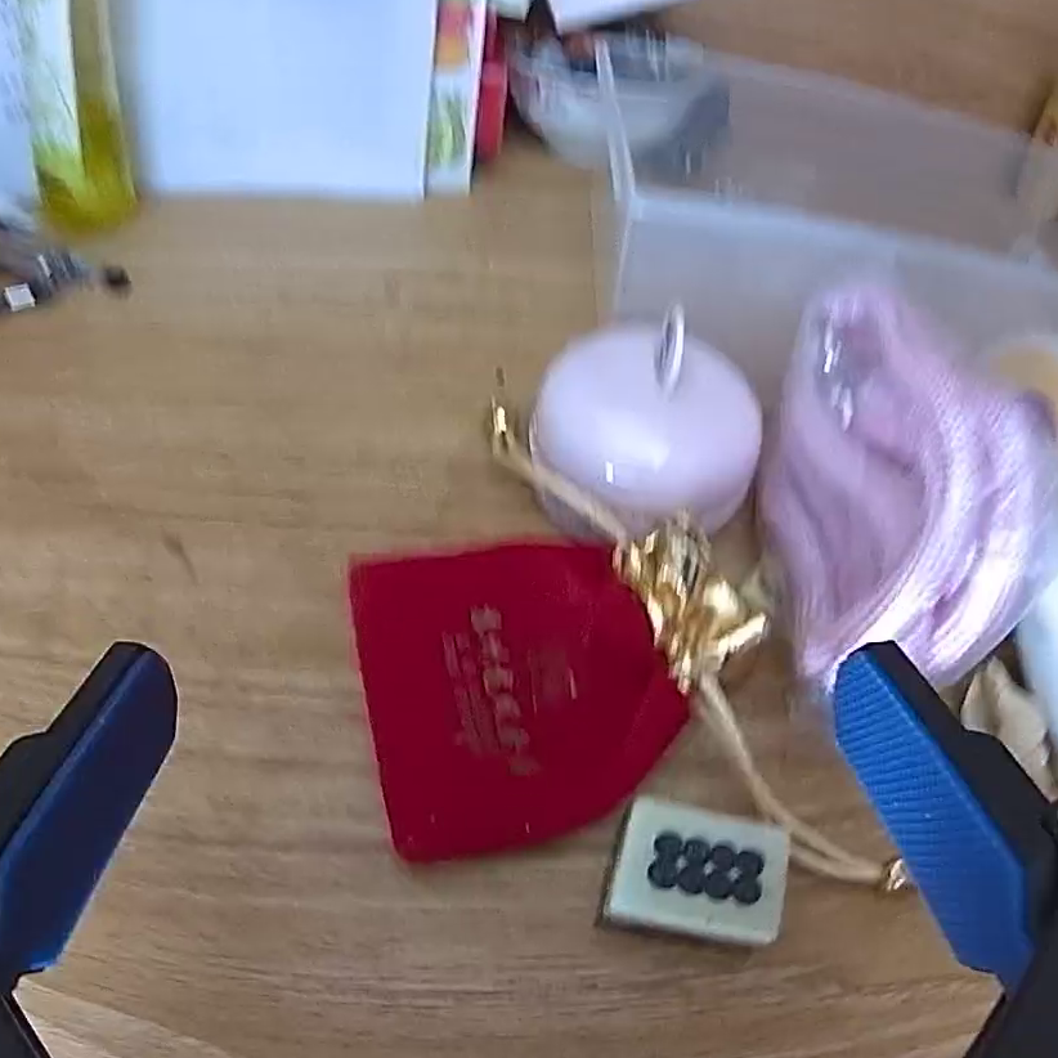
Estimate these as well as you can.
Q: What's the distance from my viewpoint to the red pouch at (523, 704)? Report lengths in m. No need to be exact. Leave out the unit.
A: 0.16
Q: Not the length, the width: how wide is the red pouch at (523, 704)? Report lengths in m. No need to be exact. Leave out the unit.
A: 0.07
